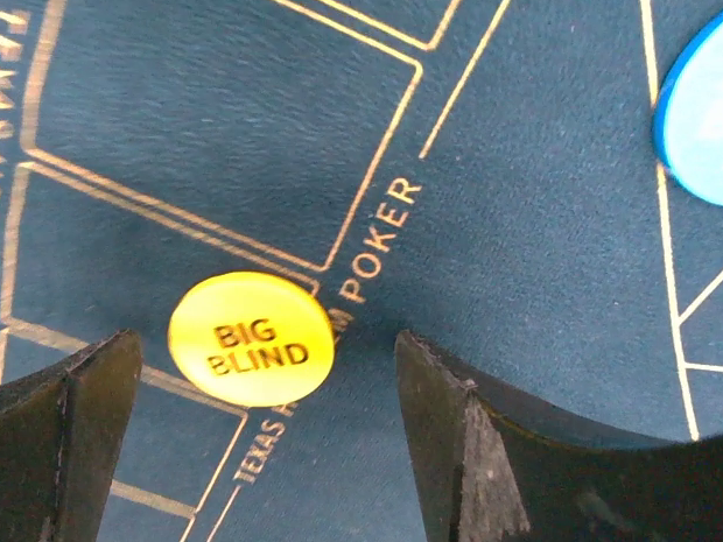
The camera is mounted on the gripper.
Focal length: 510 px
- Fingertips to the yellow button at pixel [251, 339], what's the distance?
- Approx. 0.5 centimetres.
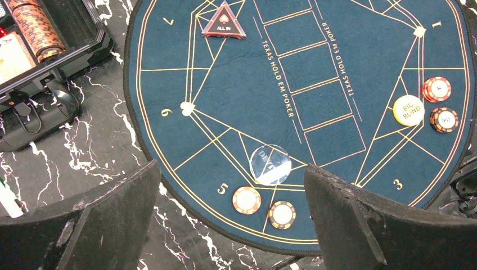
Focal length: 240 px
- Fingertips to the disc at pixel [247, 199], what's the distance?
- Approx. 22.6 centimetres.
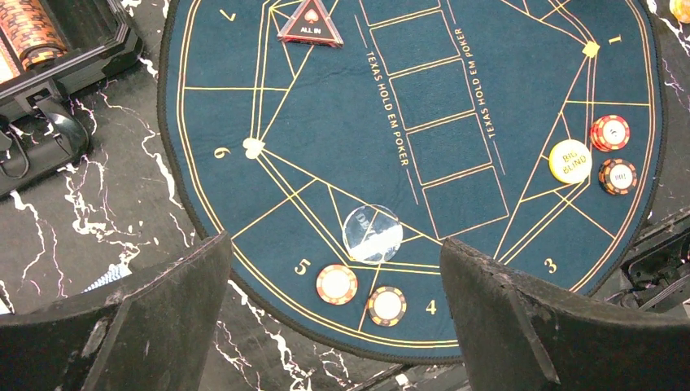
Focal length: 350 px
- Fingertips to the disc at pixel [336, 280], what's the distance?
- Approx. 22.3 centimetres.
